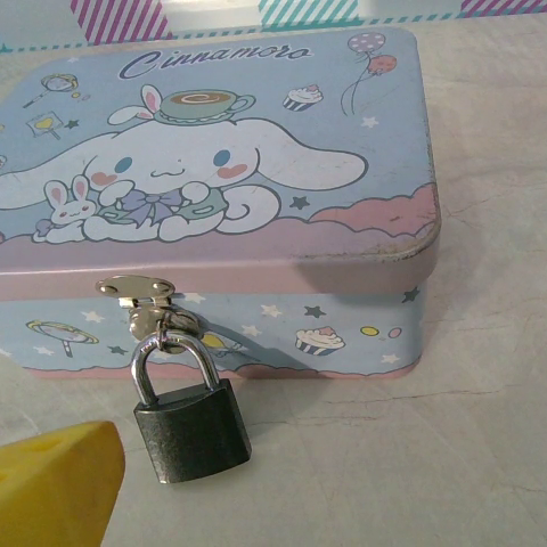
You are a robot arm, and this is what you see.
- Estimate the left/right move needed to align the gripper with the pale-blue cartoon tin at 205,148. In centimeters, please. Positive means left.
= +4.6
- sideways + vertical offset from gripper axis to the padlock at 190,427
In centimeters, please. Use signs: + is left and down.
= +4.9, +3.7
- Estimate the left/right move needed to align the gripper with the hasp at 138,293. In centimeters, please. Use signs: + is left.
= +6.0
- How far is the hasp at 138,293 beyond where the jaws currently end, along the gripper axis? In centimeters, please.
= 4.7
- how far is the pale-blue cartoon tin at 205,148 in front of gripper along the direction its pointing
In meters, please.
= 0.086
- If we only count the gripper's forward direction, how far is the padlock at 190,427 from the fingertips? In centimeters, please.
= 4.0
